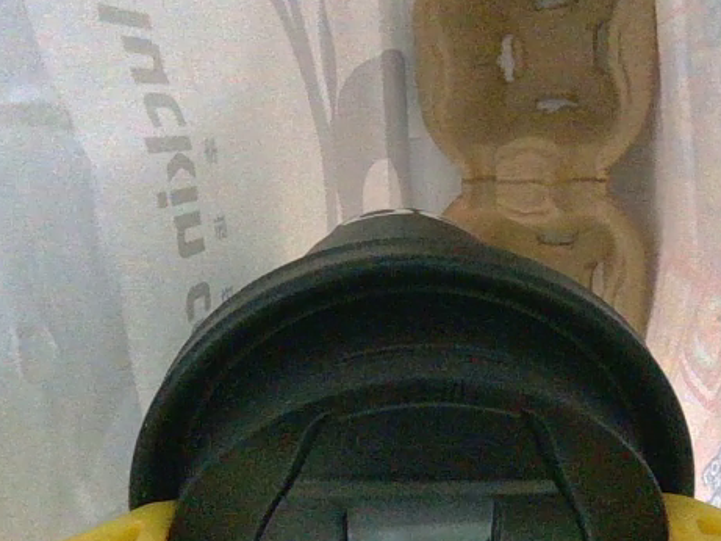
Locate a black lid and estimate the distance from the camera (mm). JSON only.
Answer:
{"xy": [413, 404], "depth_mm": 71}

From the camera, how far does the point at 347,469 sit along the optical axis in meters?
0.07

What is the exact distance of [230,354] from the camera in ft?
0.29

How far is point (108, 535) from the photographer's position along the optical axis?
8.3 cm

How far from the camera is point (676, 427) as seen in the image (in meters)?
0.09

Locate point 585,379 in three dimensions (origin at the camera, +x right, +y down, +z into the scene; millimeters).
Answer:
(30, 15, 79)

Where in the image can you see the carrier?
[537, 105]

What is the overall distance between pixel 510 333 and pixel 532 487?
0.02 metres

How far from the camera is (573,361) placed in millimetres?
81

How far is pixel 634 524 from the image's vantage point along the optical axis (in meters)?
0.07

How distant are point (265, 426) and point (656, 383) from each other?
0.184 feet

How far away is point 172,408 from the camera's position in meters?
0.09

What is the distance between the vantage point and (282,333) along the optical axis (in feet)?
0.28

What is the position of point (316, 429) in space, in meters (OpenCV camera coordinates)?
(-0.005, 0.019, 0.072)

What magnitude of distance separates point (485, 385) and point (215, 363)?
3.9 cm

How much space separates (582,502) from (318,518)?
33mm
